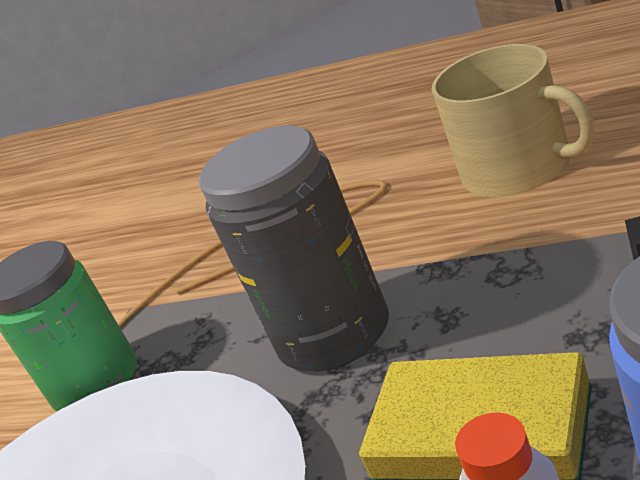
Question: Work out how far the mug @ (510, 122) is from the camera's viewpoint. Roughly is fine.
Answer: 0.69 m.

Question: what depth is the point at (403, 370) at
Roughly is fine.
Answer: 0.56 m.

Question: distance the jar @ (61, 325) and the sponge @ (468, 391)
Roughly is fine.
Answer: 0.28 m.

